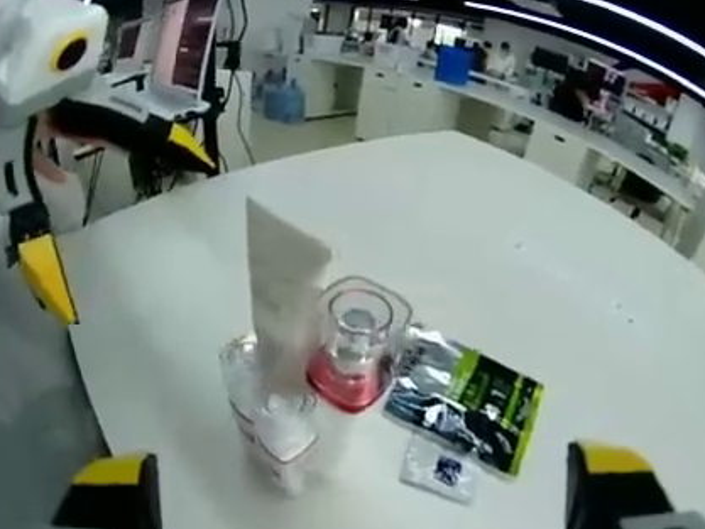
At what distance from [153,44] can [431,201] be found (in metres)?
1.290

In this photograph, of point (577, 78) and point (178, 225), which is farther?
point (577, 78)

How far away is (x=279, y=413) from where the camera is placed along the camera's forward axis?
0.153 meters

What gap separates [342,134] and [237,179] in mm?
2810

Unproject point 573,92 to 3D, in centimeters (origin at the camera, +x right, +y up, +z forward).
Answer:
(220.3, 181.1, 278.6)

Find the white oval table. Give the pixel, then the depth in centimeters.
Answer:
[551,264], 50.9 centimeters

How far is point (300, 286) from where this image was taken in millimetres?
158

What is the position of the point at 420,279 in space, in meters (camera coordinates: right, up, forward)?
(0.084, -0.018, 0.438)

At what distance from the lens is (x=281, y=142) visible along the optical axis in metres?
2.863

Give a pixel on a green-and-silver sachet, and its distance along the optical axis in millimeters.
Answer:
[467, 401], 294 millimeters

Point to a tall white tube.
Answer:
(284, 278)

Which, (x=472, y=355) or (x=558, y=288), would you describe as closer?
(x=472, y=355)

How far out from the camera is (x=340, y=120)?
363.3 centimetres

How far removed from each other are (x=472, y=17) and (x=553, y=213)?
5.437m

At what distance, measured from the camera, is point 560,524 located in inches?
7.70

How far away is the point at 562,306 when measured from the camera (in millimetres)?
425

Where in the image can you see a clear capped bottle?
(360, 323)

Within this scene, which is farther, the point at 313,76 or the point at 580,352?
the point at 313,76

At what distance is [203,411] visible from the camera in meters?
0.264

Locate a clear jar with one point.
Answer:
[271,406]

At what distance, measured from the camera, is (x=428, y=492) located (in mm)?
226

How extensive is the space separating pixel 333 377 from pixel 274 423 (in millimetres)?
38

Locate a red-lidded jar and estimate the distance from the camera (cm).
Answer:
[345, 382], 15.7 cm
